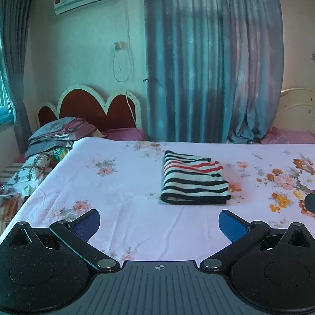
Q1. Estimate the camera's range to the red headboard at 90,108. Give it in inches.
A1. 75.7 in or so.

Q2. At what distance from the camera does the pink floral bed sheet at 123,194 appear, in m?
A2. Depth: 0.601 m.

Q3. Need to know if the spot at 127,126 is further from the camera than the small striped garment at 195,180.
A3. Yes.

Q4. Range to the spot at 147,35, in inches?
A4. The camera is 60.9 in from the spot at 147,35.

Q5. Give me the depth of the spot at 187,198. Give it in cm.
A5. That's 55.5 cm.

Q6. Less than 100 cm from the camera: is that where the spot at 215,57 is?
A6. No.

